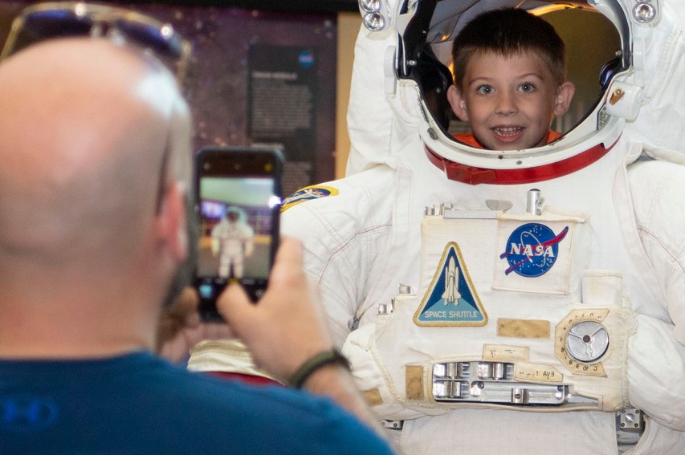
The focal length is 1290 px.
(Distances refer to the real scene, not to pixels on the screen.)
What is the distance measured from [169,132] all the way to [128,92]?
0.17 ft

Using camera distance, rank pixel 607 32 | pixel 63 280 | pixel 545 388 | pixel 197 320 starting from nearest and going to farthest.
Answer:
pixel 63 280 → pixel 197 320 → pixel 545 388 → pixel 607 32

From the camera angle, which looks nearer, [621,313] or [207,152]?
[207,152]

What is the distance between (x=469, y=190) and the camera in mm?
2156

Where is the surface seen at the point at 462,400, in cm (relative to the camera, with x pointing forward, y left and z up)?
(201, -19, -27)

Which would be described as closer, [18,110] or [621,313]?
[18,110]

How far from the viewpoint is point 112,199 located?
1.00 m

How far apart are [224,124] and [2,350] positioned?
2529 millimetres

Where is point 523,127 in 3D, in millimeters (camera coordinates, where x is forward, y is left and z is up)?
(2156, -304, 169)

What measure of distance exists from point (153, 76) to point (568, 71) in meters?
1.48

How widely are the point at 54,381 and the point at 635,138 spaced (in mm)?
1441

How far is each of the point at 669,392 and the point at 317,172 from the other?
171 cm

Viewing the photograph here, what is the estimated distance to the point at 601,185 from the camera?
6.89 ft

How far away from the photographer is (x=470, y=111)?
222 cm

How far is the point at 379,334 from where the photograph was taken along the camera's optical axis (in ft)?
6.89

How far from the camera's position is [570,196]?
210 centimetres

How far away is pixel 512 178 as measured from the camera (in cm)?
212

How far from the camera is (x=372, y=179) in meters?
2.24

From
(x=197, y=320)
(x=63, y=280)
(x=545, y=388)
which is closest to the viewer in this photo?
(x=63, y=280)

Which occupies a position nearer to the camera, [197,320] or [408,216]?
[197,320]

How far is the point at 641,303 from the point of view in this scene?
2075 millimetres

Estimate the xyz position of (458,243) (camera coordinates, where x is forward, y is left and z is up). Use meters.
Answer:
(2.09, -0.19, -0.03)

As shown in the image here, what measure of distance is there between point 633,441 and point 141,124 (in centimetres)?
127
